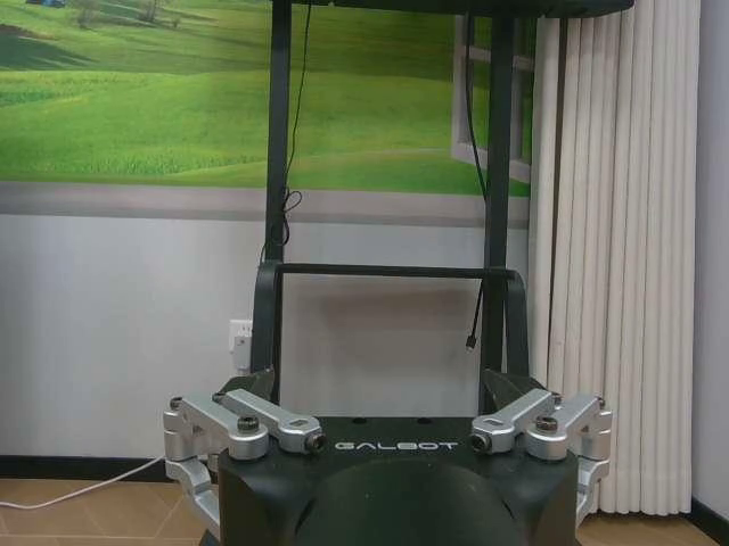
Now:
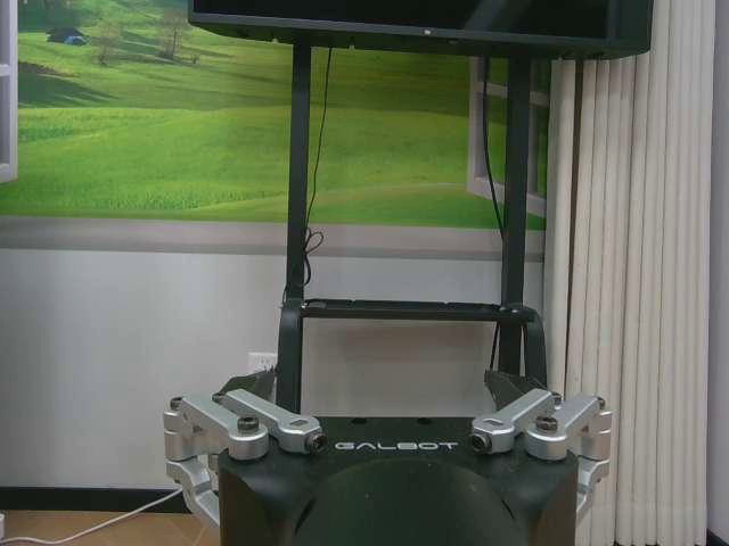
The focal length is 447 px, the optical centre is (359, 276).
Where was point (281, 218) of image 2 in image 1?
[262, 183]
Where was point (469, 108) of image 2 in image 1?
[453, 73]
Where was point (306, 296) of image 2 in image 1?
[286, 259]
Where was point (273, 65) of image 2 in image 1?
[255, 28]
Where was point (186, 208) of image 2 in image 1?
[166, 173]
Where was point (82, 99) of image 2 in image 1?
[62, 62]
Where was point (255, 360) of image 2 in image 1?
[236, 327]
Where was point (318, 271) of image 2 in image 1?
[298, 236]
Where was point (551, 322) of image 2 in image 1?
[535, 286]
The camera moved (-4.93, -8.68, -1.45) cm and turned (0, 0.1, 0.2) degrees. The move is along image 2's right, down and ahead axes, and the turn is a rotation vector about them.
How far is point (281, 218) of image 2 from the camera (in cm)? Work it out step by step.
Same point in image 1: (262, 183)
Lens distortion: small
Corrected for the turn = (262, 183) rotated by (0, -0.1, -0.2) degrees = (261, 183)
Shift in y = 183 - 218 = -35 px
Pixels from centre = 183 - 276 = -93 px
Depth = (focal length · move down - pixels from centre · move ahead) / shift = (447 · (-8.68) - (-93) · (-1.45)) / (-35) = (-3879.96 - 134.85) / (-35) = -4014.81 / (-35) = 114.7 cm
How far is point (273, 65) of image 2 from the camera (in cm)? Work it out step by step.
Same point in image 1: (255, 28)
Lens distortion: small
Corrected for the turn = (255, 28) rotated by (0, -0.1, -0.2) degrees = (253, 28)
Shift in y = 28 - 65 = -37 px
Pixels from centre = 28 - 276 = -248 px
Depth = (focal length · move down - pixels from centre · move ahead) / shift = (447 · (-8.68) - (-248) · (-1.45)) / (-37) = (-3879.96 - 359.6) / (-37) = -4239.56 / (-37) = 114.6 cm
